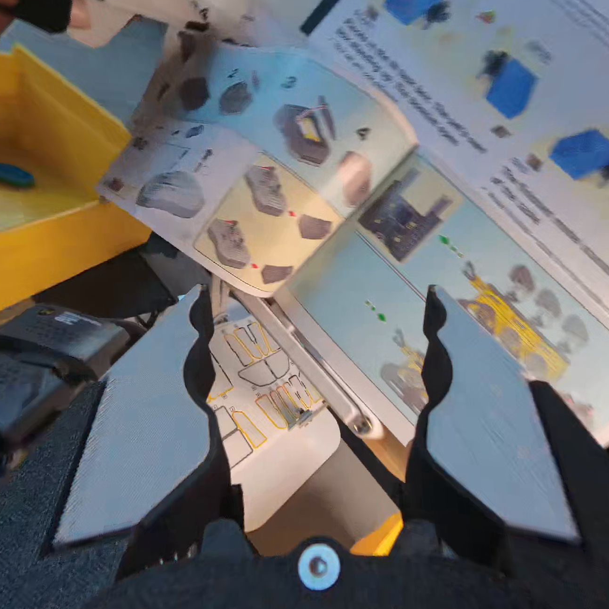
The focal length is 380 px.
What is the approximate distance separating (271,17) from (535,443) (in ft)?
0.880

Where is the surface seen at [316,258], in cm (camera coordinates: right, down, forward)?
(0.9, -2.8, 23.5)

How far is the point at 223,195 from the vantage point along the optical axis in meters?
0.200

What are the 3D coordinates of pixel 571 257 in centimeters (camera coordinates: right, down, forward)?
(14.2, -2.5, 19.3)

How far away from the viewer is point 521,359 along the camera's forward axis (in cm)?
19.6

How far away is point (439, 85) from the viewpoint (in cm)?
22.0

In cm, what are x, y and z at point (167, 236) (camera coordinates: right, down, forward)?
(-6.9, -3.4, 19.9)

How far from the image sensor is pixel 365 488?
15.00 inches

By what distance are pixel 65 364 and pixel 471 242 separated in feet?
0.670

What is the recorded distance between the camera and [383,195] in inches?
8.82

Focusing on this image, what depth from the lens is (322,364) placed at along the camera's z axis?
22.5 cm

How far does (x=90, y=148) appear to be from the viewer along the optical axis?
0.431 meters

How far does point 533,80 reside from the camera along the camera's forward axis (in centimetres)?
20.5

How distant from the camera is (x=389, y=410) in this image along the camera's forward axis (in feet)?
0.703

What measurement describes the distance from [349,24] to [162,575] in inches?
11.15

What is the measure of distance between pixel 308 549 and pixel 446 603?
0.062 ft
